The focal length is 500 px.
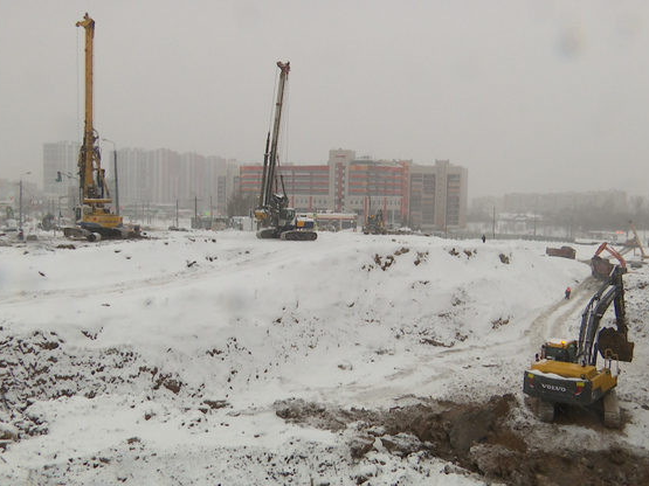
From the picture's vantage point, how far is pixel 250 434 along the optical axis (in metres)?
12.4

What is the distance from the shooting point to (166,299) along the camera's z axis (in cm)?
1698

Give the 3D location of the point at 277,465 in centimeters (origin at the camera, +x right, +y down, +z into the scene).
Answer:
(-100, 479, 1077)

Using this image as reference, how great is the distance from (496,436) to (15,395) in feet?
39.5

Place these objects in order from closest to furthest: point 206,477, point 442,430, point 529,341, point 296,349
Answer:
1. point 206,477
2. point 442,430
3. point 296,349
4. point 529,341

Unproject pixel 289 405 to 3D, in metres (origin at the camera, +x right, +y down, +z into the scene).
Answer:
(-0.98, 4.60, 14.13)

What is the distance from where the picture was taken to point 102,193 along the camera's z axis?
30.9 meters

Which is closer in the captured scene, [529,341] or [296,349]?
[296,349]

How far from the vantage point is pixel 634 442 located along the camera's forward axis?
12.2 metres

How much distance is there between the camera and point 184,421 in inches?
512

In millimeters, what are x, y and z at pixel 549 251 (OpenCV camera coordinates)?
(20476, 808, 44896)

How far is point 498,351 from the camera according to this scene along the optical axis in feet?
66.2

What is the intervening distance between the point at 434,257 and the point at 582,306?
8590 mm

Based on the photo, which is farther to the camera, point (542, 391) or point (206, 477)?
point (542, 391)

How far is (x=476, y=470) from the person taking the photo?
10.9 m

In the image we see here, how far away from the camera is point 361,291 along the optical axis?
22.5m

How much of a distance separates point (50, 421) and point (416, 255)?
18.2 m

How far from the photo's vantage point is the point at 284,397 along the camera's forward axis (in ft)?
49.0

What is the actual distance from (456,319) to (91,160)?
23.1m

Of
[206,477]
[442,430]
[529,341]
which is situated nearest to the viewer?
[206,477]

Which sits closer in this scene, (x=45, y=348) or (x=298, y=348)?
(x=45, y=348)

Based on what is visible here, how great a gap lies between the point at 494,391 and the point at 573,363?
9.78ft

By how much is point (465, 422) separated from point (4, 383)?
11.8 m
